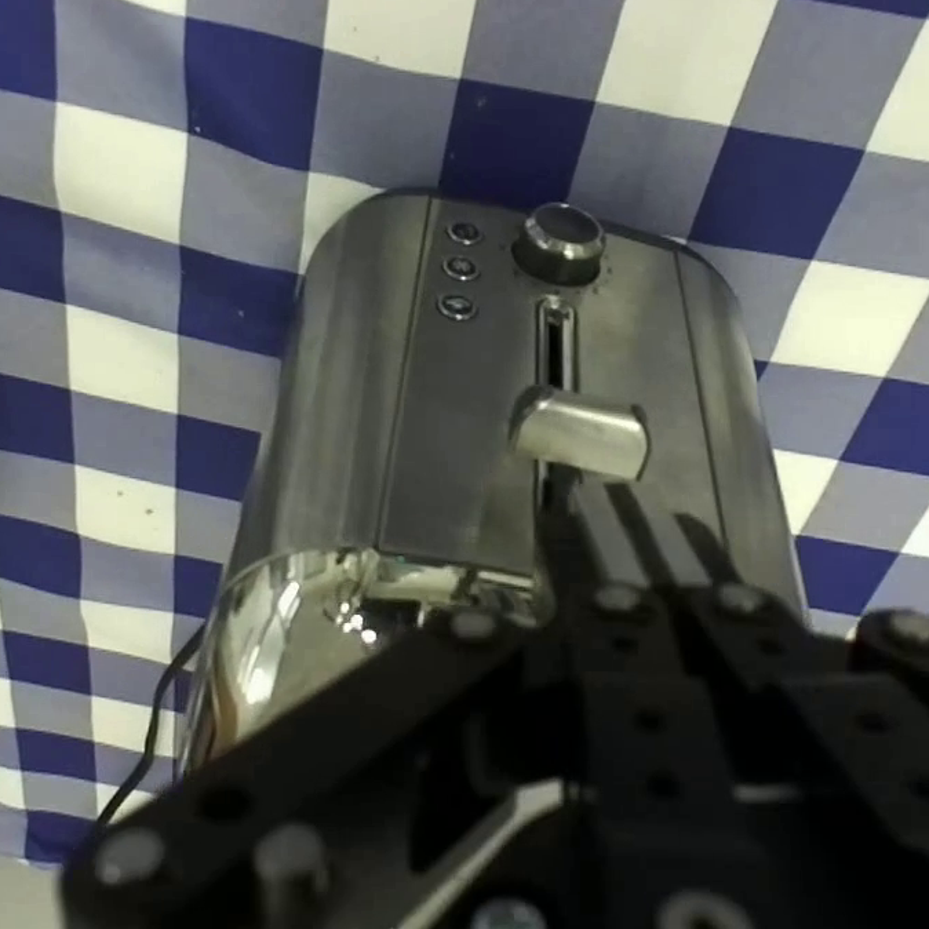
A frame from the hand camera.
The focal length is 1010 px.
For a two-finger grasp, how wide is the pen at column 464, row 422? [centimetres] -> I don't see the pen anywhere in the frame.
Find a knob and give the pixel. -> column 563, row 239
